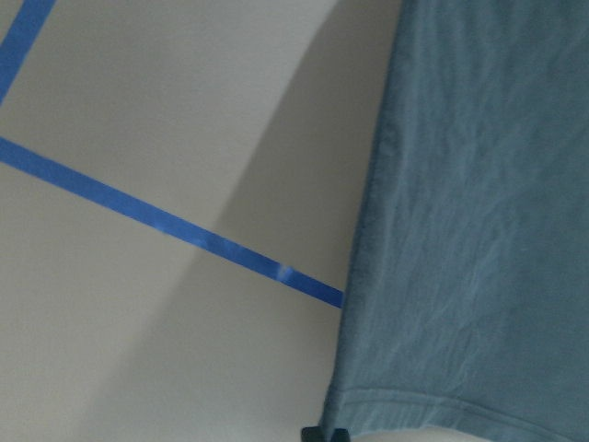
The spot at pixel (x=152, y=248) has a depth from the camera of twenty-three centimetres.
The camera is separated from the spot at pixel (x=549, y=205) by twenty-nine centimetres.
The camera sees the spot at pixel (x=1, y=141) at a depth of nineteen centimetres.
